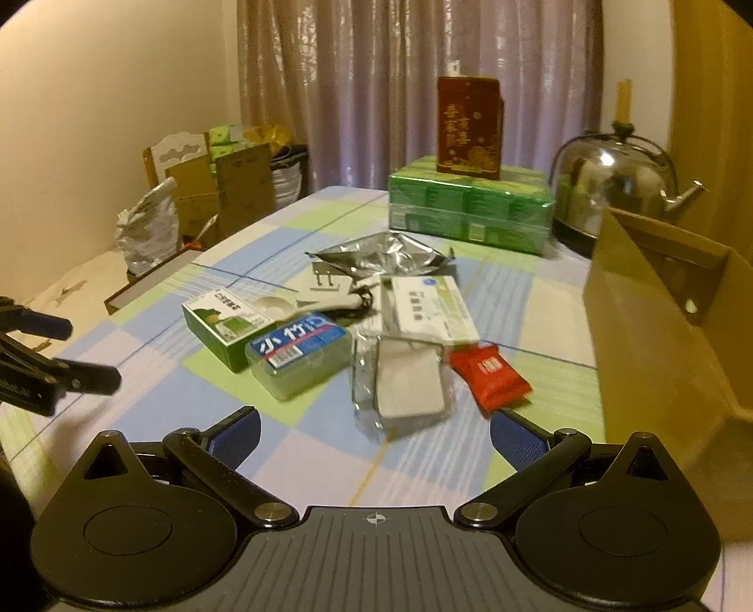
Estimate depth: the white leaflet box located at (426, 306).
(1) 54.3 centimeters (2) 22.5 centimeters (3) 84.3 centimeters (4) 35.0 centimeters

(4)

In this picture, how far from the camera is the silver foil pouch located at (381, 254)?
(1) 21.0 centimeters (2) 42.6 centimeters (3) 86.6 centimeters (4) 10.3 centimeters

(2)

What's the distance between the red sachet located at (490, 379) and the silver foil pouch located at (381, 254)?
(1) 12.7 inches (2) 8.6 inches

(2)

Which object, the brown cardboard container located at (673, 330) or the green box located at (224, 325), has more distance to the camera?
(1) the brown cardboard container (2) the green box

(2)

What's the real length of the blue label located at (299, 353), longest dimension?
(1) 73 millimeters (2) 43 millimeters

(1)

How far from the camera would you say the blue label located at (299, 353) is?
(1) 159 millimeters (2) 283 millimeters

(2)

